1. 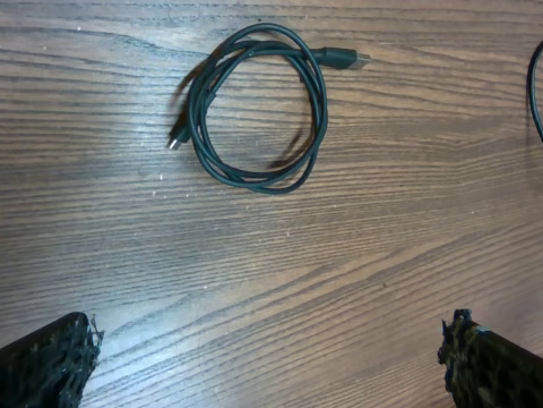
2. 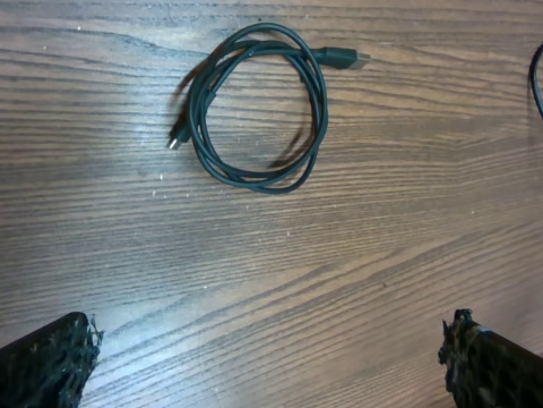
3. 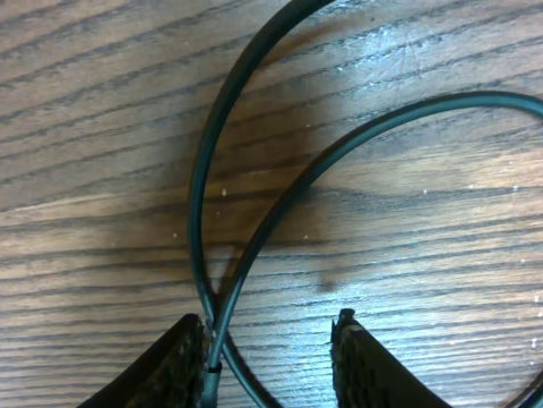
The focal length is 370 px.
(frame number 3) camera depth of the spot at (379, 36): 3.5 inches
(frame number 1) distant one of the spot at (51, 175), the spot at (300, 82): the spot at (300, 82)
